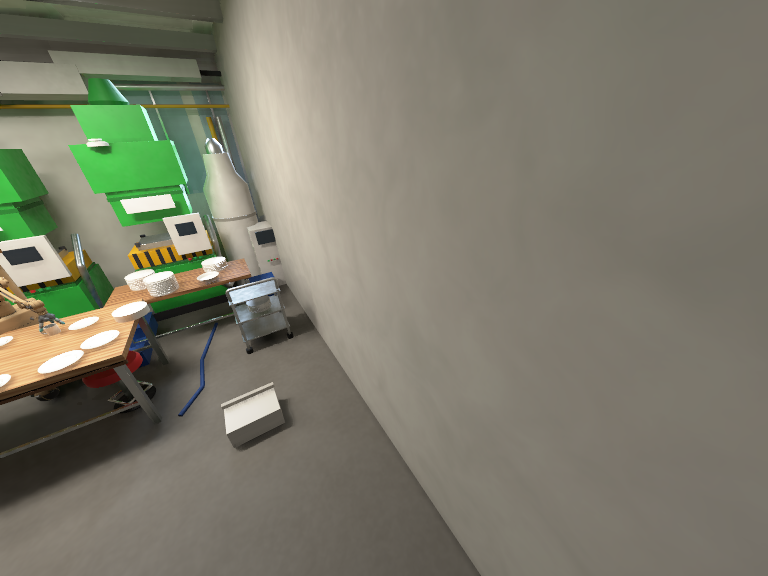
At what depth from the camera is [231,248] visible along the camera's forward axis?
15.610 ft

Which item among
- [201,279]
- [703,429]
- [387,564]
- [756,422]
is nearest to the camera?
[756,422]

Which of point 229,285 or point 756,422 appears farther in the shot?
point 229,285

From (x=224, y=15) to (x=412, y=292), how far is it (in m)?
4.003

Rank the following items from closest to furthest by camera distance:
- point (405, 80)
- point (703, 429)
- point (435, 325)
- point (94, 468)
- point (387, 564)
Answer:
1. point (703, 429)
2. point (405, 80)
3. point (435, 325)
4. point (387, 564)
5. point (94, 468)

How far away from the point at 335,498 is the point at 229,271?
3189mm

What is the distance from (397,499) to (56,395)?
151.75 inches

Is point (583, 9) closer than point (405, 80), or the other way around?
point (583, 9)

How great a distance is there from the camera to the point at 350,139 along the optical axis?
1428 mm

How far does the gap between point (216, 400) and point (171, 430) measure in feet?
1.361

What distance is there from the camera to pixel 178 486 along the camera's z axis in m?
2.153

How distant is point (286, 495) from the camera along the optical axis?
2057 millimetres

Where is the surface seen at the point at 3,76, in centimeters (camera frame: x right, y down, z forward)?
(-458.9, -255.1, 328.5)

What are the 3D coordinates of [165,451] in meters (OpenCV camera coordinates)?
(-1.933, 1.446, 2.410)

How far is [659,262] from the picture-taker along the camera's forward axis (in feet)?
1.735

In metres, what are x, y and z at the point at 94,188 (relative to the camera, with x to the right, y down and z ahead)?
(-3.641, -1.251, 3.426)

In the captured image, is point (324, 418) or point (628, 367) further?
point (324, 418)

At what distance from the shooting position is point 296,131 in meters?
2.121

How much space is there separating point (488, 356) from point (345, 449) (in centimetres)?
188.2

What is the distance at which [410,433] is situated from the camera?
76.21 inches

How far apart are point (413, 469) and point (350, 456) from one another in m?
0.539

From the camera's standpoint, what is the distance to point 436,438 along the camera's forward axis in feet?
5.250

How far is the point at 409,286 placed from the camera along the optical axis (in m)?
1.355
